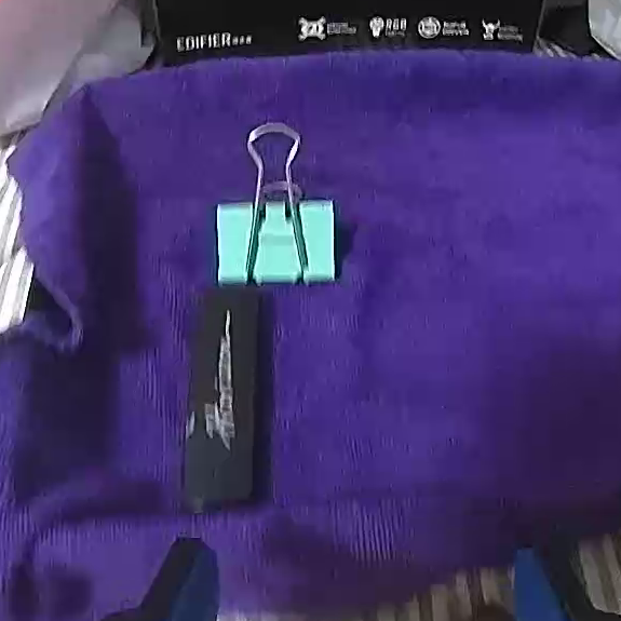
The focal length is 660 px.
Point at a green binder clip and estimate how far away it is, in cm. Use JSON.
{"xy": [278, 235], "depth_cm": 22.6}
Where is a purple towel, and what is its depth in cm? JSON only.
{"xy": [499, 381], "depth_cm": 21.4}
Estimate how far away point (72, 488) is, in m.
0.160
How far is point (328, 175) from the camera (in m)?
0.264
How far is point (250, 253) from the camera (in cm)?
22.6
